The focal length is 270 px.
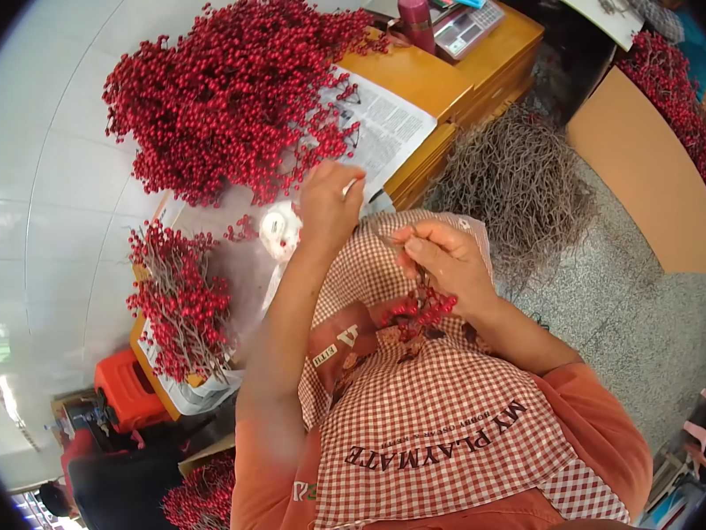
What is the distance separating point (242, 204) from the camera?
55.2cm

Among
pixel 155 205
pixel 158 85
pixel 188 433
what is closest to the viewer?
pixel 158 85

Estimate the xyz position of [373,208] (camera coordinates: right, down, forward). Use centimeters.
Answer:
(4.8, -13.4, 64.0)

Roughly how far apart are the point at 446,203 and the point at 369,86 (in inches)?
17.20

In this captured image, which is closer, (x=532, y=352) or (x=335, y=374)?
(x=532, y=352)

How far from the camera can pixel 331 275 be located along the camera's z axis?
0.522 metres

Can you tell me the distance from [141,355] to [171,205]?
816mm

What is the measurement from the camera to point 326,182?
1.005 feet

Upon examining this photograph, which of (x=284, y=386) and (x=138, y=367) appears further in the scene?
(x=138, y=367)

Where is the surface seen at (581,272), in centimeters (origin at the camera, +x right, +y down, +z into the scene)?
(81.4, 2.8, 71.5)

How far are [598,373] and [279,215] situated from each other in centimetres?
121.0

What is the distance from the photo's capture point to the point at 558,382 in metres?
0.215

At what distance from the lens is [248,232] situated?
20.59 inches

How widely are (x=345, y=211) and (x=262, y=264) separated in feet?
0.886

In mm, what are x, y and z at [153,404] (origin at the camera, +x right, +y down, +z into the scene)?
(-878, 608, 832)

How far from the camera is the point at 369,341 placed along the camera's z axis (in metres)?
0.478

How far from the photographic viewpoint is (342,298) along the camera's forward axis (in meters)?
0.524

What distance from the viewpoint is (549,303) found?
2.483ft

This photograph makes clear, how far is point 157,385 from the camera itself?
2.855 ft

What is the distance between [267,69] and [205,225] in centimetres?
38.6

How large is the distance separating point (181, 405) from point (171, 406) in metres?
0.099

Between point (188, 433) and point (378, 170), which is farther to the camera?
point (188, 433)

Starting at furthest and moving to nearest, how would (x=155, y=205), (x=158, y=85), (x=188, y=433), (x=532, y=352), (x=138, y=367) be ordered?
(x=188, y=433) > (x=138, y=367) > (x=155, y=205) > (x=158, y=85) > (x=532, y=352)
